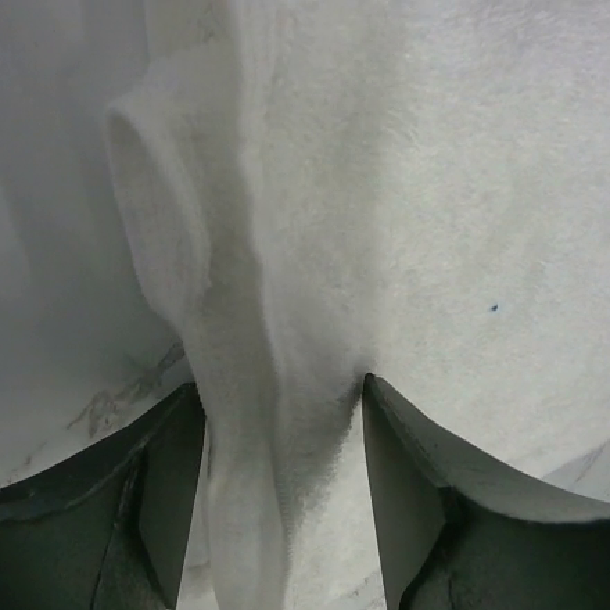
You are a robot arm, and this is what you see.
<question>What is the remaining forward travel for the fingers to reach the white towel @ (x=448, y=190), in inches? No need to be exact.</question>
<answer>1 in</answer>
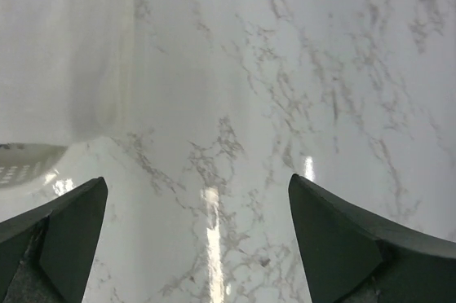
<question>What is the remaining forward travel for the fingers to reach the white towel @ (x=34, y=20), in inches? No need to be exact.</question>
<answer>5 in</answer>
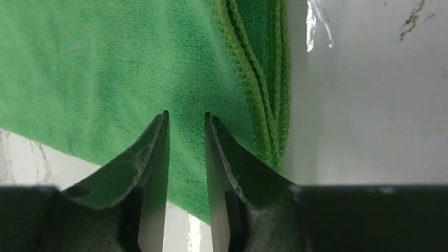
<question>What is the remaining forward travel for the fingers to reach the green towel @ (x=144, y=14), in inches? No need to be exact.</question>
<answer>2 in</answer>
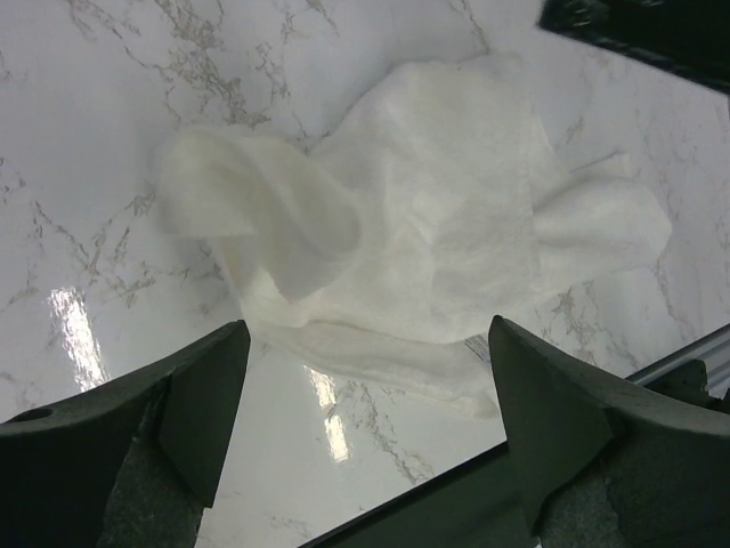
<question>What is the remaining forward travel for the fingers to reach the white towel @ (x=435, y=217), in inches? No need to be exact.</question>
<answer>8 in</answer>
